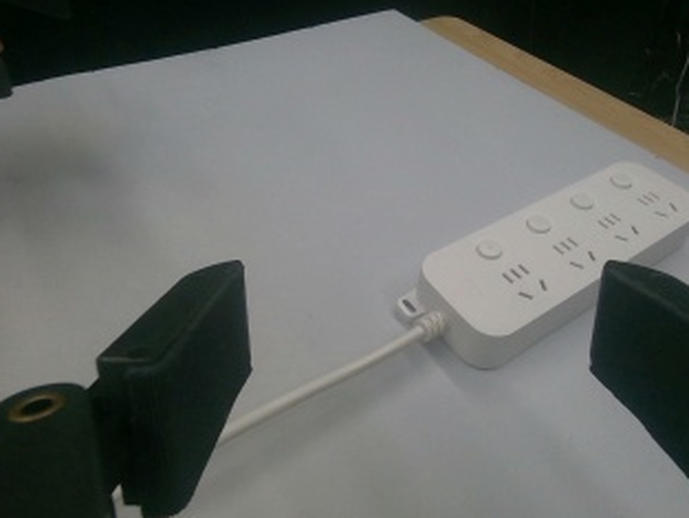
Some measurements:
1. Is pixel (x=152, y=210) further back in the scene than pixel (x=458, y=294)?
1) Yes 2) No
1
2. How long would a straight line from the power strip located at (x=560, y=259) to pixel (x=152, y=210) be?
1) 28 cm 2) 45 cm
1
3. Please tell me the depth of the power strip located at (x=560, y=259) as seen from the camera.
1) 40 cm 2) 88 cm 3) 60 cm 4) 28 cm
4
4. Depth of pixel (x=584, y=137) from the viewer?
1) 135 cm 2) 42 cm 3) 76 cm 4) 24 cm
2
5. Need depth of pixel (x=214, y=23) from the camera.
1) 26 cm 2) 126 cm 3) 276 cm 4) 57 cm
4
